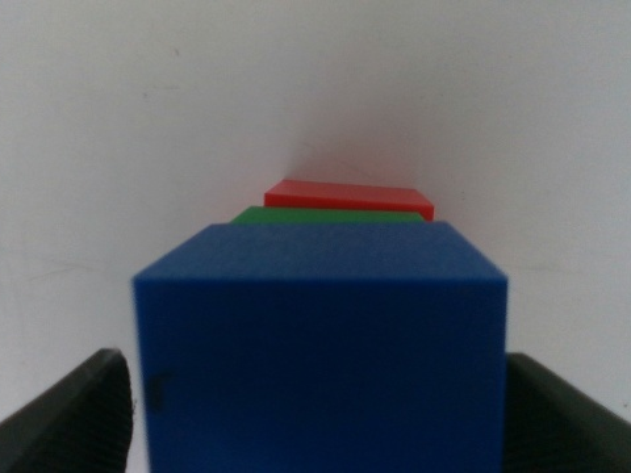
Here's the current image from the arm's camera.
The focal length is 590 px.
[request] Which one's nearer, the spot at (183, 47) or the spot at (341, 388)?
[reply] Between the spot at (183, 47) and the spot at (341, 388), the one closer to the camera is the spot at (341, 388).
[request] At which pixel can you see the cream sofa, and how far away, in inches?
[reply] I'd need a view that shows the cream sofa, and this one doesn't.
